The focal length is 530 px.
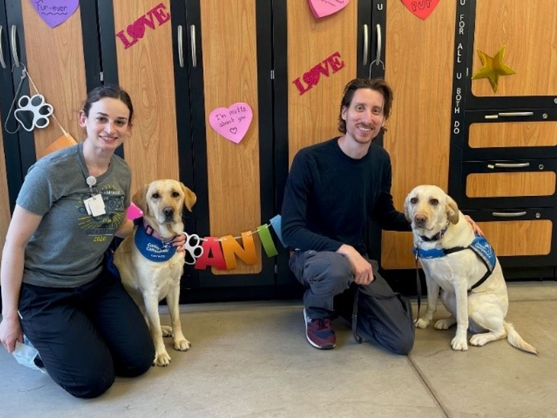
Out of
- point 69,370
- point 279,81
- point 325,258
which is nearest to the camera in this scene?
point 69,370

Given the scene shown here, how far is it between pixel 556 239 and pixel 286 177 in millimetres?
1701

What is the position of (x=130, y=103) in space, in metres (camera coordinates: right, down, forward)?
(-0.61, -0.44, 2.17)

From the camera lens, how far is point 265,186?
2938 mm

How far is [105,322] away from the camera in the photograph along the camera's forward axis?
2247mm

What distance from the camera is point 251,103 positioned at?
284 cm

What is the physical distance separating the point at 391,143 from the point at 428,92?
0.35m

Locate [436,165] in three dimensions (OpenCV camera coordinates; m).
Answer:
(0.90, -0.25, 3.02)

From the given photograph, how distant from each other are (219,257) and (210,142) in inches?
25.4

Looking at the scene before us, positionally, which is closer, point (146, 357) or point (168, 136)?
point (146, 357)

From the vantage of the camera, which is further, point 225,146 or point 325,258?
point 225,146

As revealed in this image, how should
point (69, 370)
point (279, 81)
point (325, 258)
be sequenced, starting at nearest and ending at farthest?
point (69, 370) → point (325, 258) → point (279, 81)

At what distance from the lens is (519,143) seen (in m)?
3.05

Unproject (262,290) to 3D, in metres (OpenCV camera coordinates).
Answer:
(-0.10, 0.48, 3.10)

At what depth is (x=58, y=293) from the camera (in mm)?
2138

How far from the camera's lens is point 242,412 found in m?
1.94

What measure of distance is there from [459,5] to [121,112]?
1926mm

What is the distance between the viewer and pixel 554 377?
2155mm

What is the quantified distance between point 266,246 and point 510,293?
1482 mm

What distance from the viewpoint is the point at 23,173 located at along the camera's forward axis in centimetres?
281

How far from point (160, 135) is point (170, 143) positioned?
0.07 metres

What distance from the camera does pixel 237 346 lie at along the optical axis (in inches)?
98.2

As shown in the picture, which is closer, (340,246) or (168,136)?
(340,246)
